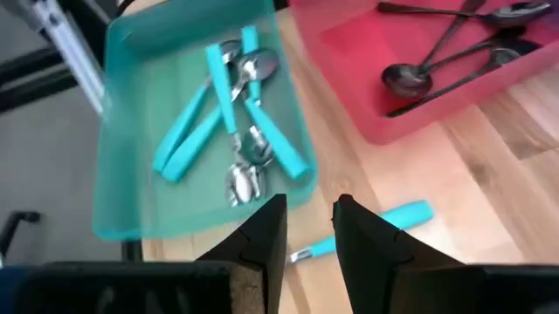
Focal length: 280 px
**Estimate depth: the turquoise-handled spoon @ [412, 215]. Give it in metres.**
0.240

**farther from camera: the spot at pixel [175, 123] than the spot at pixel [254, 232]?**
yes

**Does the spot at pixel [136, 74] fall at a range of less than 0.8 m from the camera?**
yes

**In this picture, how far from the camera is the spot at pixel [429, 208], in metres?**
0.242

